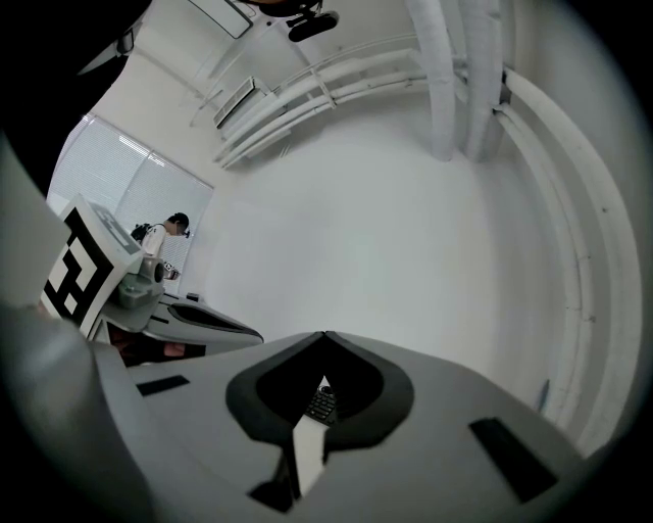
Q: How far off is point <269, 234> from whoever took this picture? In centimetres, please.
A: 127.9cm.
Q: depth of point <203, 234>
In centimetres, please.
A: 184.9cm.
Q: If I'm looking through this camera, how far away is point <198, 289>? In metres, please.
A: 1.766m.
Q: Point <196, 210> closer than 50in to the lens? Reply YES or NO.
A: NO.
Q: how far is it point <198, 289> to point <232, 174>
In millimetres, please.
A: 1870mm.
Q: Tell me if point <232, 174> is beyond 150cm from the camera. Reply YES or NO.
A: YES.
